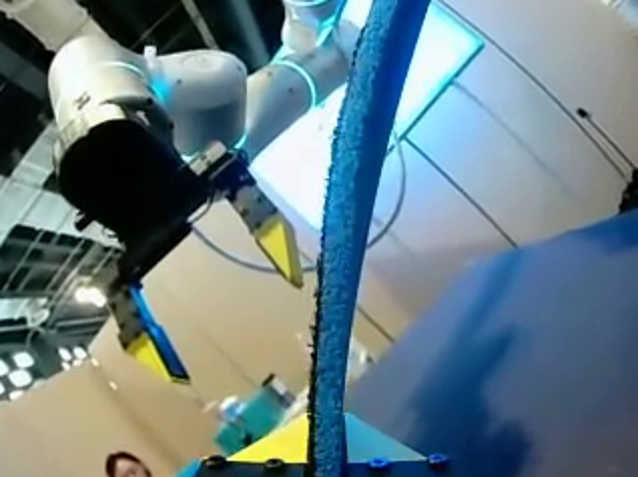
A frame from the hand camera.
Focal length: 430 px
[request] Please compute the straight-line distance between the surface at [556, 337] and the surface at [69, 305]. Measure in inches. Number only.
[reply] 305.0
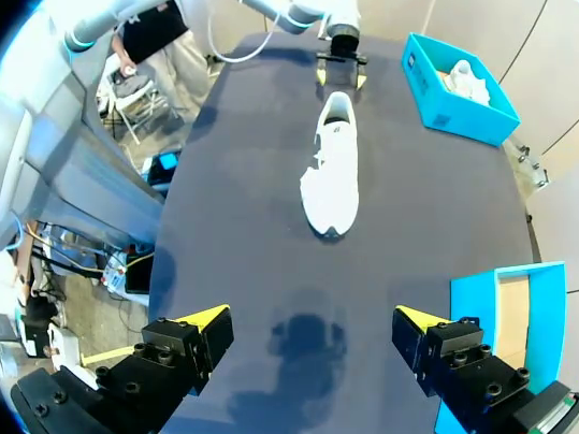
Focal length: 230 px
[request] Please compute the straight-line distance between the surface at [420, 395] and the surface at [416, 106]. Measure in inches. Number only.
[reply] 29.2
